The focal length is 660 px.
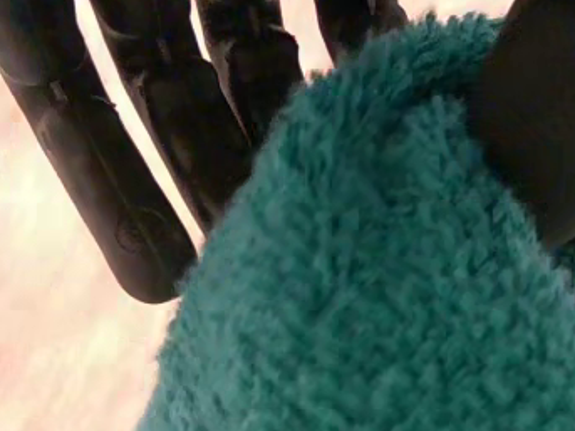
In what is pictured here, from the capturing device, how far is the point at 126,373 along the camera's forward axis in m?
0.53

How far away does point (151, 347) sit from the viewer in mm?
533

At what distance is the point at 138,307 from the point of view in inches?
20.99

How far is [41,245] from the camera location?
0.52m

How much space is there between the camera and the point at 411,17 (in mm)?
612
